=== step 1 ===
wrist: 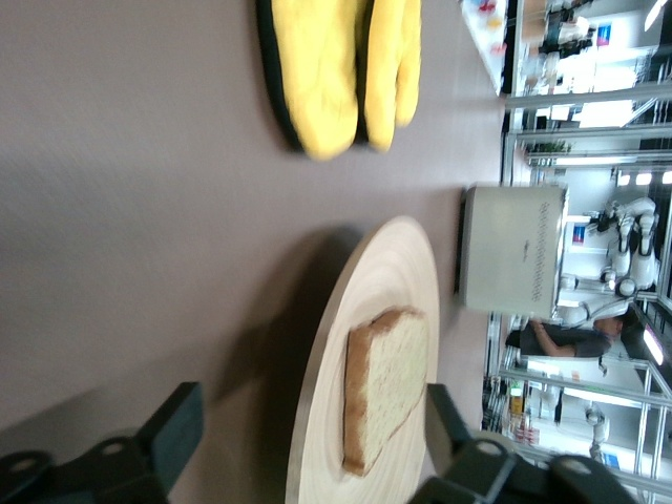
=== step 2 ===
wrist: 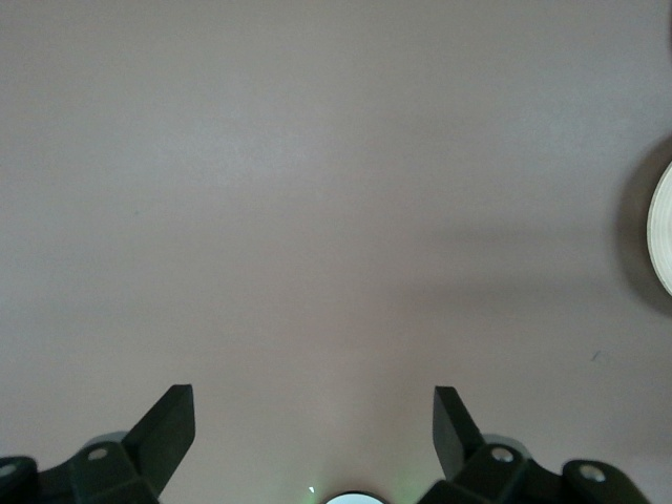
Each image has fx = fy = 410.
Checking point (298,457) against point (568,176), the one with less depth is point (568,176).
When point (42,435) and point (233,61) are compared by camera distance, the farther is point (42,435).
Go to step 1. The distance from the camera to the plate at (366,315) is 0.32 m.
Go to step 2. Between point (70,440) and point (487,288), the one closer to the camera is point (487,288).
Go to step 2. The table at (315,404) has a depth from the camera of 0.67 m.
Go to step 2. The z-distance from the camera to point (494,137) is 0.58 m.
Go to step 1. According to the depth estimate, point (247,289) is 0.22 m from the camera.
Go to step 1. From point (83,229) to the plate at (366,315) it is 0.22 m.
